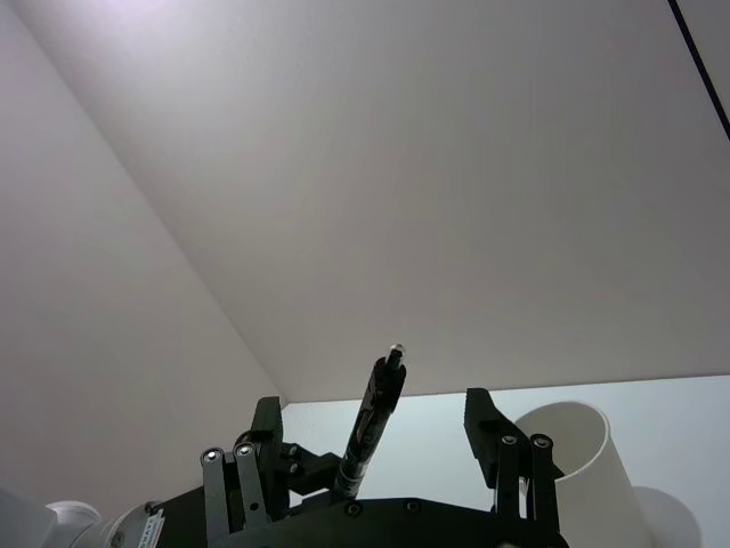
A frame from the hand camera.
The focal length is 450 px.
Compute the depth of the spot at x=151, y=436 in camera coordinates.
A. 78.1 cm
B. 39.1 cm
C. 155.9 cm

A.

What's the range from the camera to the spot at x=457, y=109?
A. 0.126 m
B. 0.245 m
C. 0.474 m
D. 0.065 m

C.

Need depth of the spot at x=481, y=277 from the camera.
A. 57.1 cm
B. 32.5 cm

A.

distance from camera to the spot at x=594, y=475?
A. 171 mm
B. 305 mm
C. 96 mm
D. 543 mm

B.

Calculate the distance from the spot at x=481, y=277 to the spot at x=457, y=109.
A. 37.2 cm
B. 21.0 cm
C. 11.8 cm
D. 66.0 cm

B.

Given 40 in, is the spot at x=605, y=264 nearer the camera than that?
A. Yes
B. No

A.

